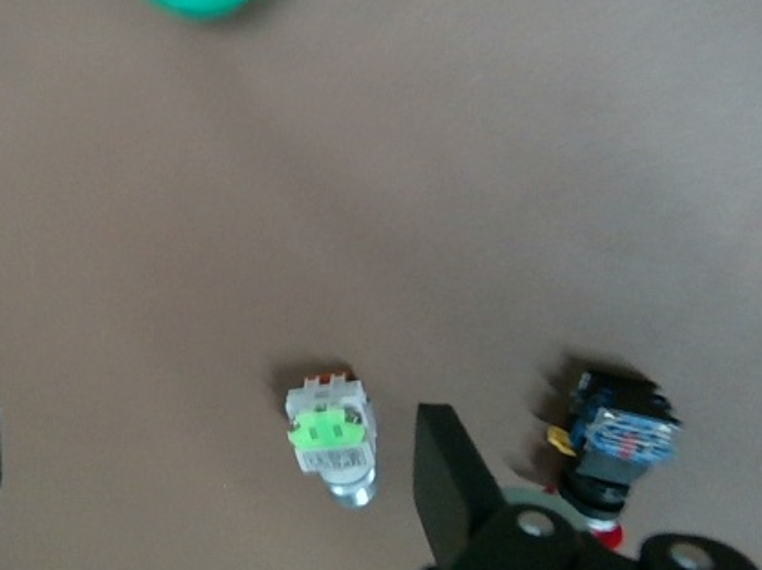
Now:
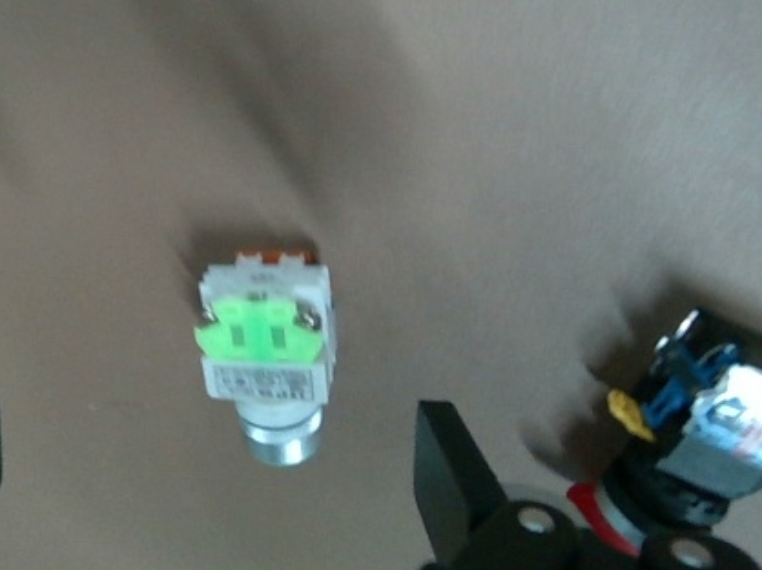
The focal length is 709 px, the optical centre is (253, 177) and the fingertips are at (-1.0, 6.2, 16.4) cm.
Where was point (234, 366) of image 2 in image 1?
[314, 451]
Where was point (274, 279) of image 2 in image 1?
[329, 394]
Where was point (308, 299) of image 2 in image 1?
[352, 404]
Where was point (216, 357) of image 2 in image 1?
[302, 447]
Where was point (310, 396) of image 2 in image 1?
[364, 461]
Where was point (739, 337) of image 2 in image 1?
[609, 384]
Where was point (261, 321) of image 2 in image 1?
[326, 422]
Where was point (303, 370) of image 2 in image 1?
[356, 447]
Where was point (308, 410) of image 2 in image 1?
[365, 470]
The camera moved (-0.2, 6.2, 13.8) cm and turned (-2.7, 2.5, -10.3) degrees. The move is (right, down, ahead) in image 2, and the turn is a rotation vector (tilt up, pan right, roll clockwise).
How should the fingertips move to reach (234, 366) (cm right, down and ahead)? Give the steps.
Same point in image 1: (314, 451)
Lens distortion: small
With the camera's turn undone = (314, 451) rotated by (2.7, -2.5, 10.3) degrees = (236, 417)
Shift in y = 417 - 366 = 51 px
Pixels from centre = 417 - 177 = 240 px
Depth = (focal length · move down - pixels from centre · move ahead) / shift = (709 · 6.2 - 240 · 13.8) / 51 = (4395.8 - 3312) / 51 = 1083.8 / 51 = 21.3 cm
Right of the camera = (x - centre x) · depth / focal length = (234 - 253) · 21.3 / 709 = -0.6 cm
Down from the camera = (y - centre y) · depth / focal length = (366 - 177) · 21.3 / 709 = 5.7 cm
Offset = (right, down, depth) - fingertips = (-0.6, 5.7, 21.3) - (-1.0, 6.2, 16.4) = (0.4, -0.5, 4.9) cm
Would the fingertips close on that exact spot? no
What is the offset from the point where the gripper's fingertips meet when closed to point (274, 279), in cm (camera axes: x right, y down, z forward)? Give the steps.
Same point in image 1: (329, 394)
Lens distortion: small
With the camera's turn undone = (329, 394) rotated by (2.7, -2.5, 10.3) degrees = (261, 365)
Shift in y = 365 - 279 = 86 px
Pixels from centre = 365 - 177 = 188 px
Depth = (focal length · move down - pixels from centre · move ahead) / shift = (709 · 6.2 - 188 · 13.8) / 86 = (4395.8 - 2594.4) / 86 = 1801.4 / 86 = 20.9 cm
Right of the camera = (x - centre x) · depth / focal length = (274 - 253) · 20.9 / 709 = 0.6 cm
Down from the camera = (y - centre y) · depth / focal length = (279 - 177) · 20.9 / 709 = 3.0 cm
Offset = (right, down, depth) - fingertips = (0.6, 3.0, 20.9) - (-1.0, 6.2, 16.4) = (1.6, -3.2, 4.5) cm
Would the fingertips close on that exact spot? no
